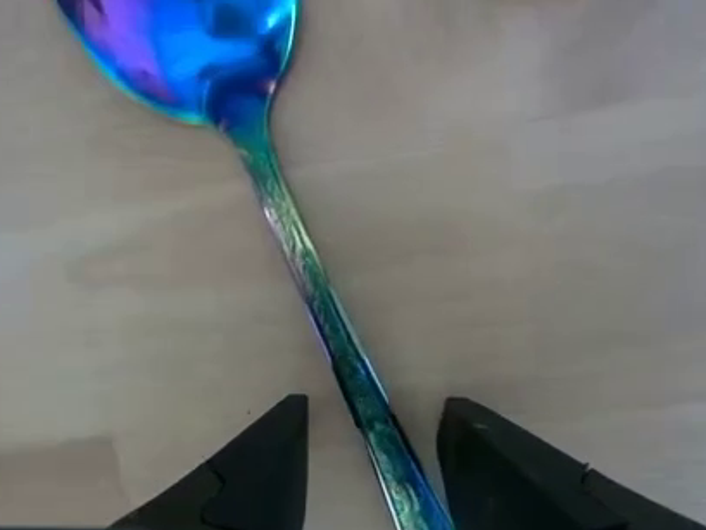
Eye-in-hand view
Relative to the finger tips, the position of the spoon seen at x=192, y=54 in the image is higher.
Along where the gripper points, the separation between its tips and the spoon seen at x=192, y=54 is 0.012 meters.
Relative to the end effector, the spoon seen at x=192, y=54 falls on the left.
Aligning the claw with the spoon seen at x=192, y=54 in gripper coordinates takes 0.031 meters to the left and 0.065 meters up.
